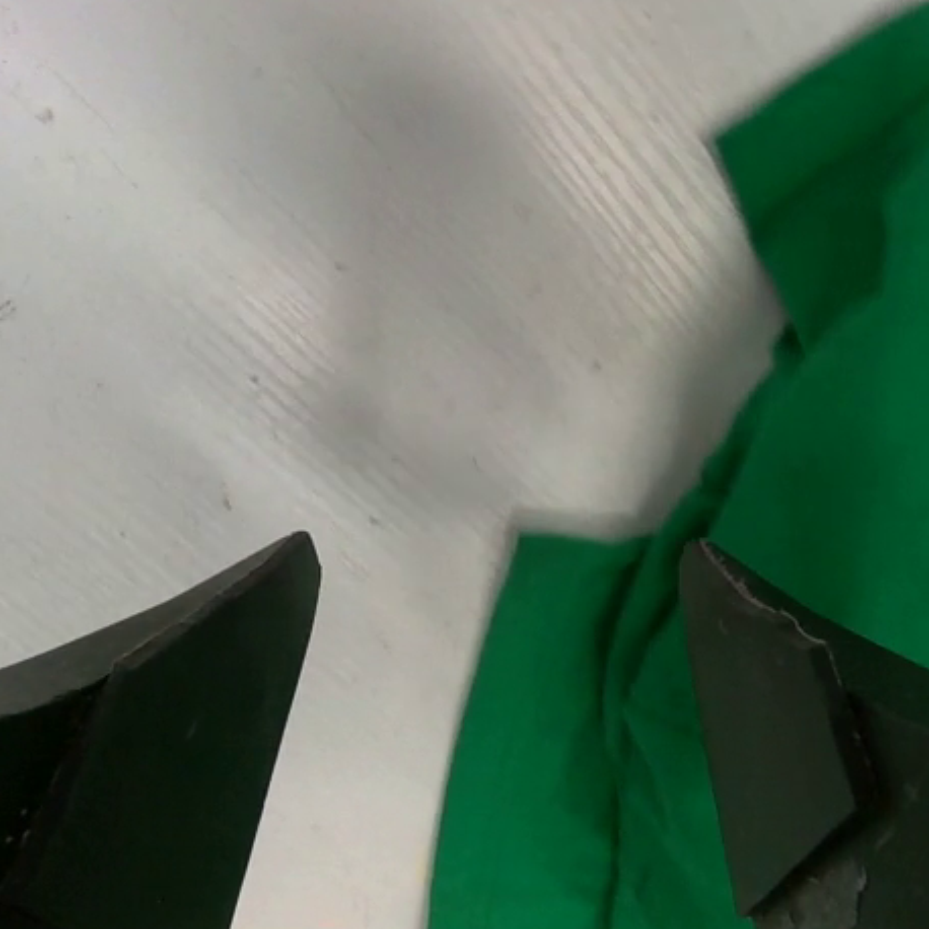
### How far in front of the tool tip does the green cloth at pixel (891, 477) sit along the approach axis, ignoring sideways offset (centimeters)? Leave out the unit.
1.2

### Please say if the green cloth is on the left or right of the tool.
right

